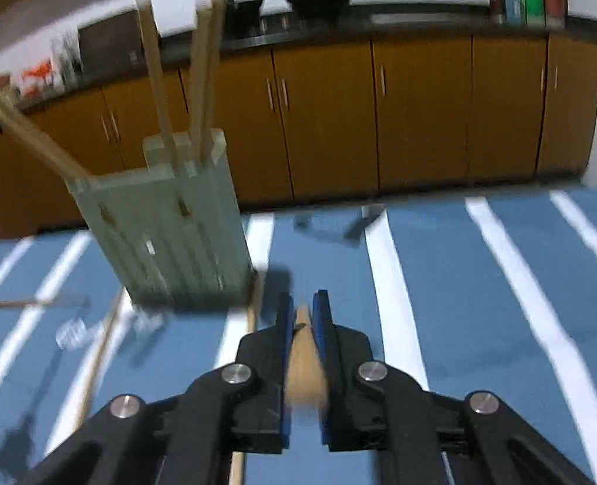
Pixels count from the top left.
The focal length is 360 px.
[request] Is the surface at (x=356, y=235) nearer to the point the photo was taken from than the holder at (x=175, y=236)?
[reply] no
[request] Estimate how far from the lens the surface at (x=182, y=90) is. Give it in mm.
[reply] around 1296 mm
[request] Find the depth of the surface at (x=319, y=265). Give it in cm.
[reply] around 35.6 cm
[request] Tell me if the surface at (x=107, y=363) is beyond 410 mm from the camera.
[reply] no
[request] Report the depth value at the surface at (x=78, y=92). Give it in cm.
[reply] around 128.3 cm
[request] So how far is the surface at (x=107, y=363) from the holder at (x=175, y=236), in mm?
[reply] around 135 mm
